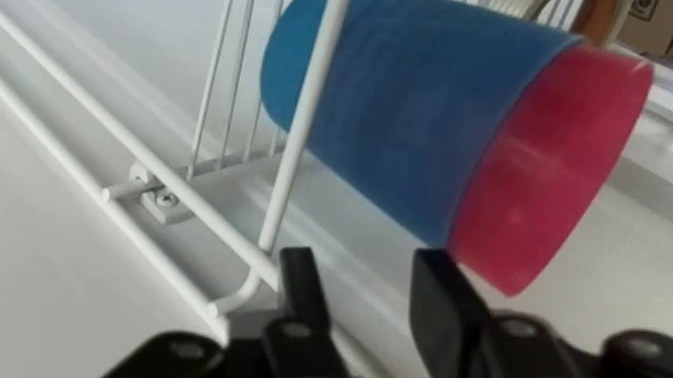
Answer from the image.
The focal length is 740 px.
Please identify which of the point at (52,67) and the blue cup near (407,95) is nearest the camera.
1) the blue cup near (407,95)
2) the point at (52,67)
Answer:
1
Tell me the distance from the camera to the pink cup near (557,167).
1) 24 centimeters
2) 15 centimeters
Answer:
1
Any idea how far the blue cup near (407,95) is from the point at (475,143)?
1) 3 centimeters
2) 1 centimeter
Answer:
1
Depth to the point at (282,273), please.
1) 5 centimeters
2) 9 centimeters
3) 15 centimeters
4) 27 centimeters
Answer:
3
Distance from the point at (52,67) to the pink cup near (557,167)?
1) 34 centimeters
2) 18 centimeters
Answer:
2
What's the z-distance of the point at (509,42) from the camera?
1) 21 centimeters
2) 34 centimeters
Answer:
1
Which sits further from the lens, the point at (545,305) or the point at (566,48)?
1) the point at (545,305)
2) the point at (566,48)
Answer:
1
